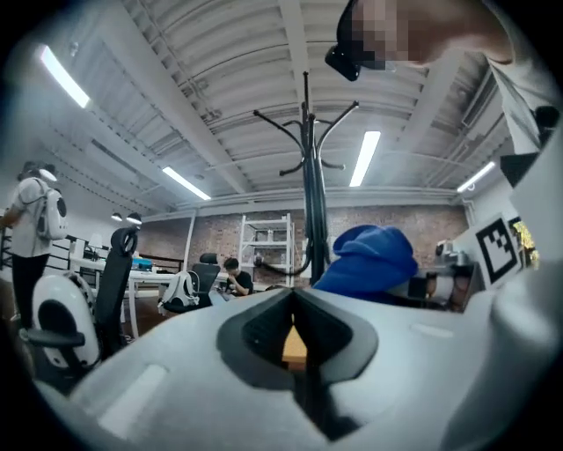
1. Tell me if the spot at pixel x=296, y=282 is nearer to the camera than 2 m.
No
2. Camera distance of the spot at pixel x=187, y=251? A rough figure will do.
3.1 m
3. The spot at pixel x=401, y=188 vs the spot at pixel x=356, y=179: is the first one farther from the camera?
Yes
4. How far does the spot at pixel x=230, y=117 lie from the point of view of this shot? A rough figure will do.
1.4 m
